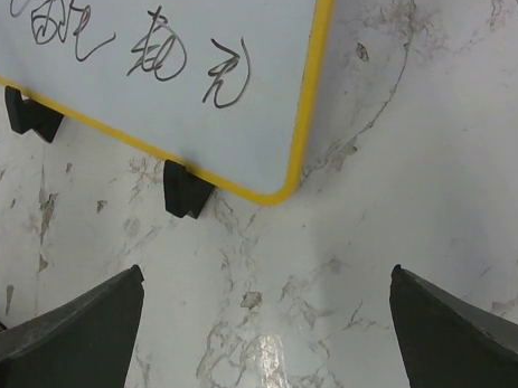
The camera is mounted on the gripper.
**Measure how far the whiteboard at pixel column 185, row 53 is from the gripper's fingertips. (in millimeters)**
About 128 millimetres.

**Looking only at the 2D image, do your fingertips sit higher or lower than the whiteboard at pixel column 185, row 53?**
Lower.

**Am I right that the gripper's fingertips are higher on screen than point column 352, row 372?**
Yes.

